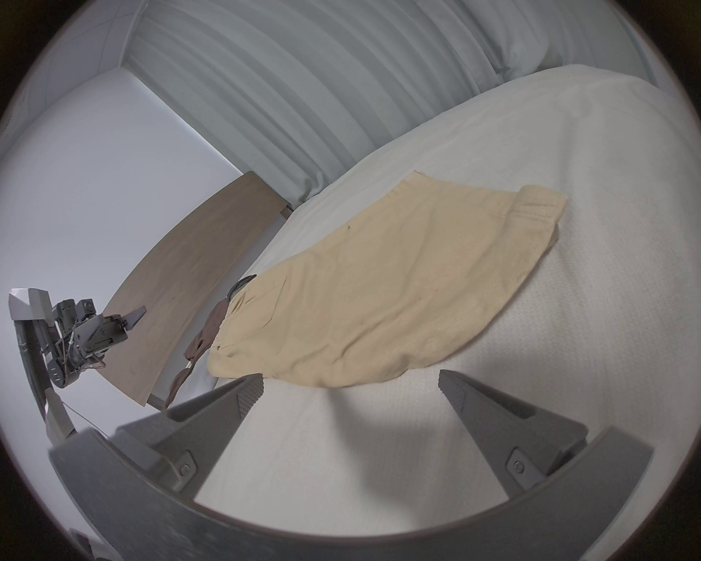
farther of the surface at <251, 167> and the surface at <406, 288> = the surface at <251, 167>
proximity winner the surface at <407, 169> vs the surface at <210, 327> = the surface at <407, 169>
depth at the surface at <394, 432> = 3 in
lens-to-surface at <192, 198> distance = 36 in
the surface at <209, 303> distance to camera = 33 in
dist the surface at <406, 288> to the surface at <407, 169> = 13 in
